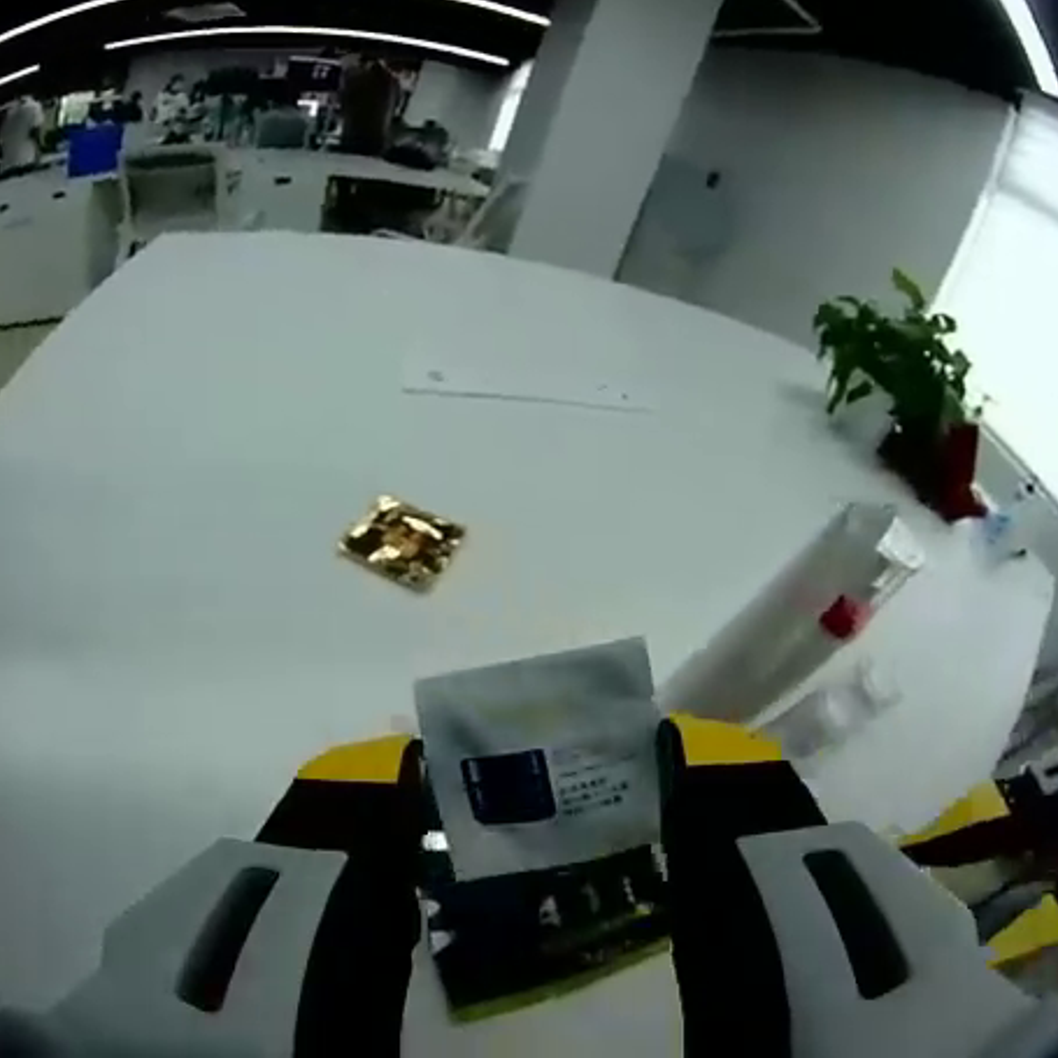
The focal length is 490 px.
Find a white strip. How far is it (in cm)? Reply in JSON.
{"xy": [522, 382], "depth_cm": 52.6}
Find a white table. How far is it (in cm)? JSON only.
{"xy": [126, 617], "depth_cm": 20.0}
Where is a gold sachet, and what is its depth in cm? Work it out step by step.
Pixel: (396, 542)
Endpoints: (361, 521), (447, 564)
Apparent size = sqrt((447 - 361)**2 + (564 - 521)**2) = 96 px
True size ~ 6.4 cm
Depth = focal length * true size / apparent size = 490 * 6.4 / 96 = 32.7 cm
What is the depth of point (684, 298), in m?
3.05
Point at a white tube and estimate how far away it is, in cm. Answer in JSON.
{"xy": [801, 605], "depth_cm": 15.4}
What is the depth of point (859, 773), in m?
0.26
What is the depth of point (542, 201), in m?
2.38
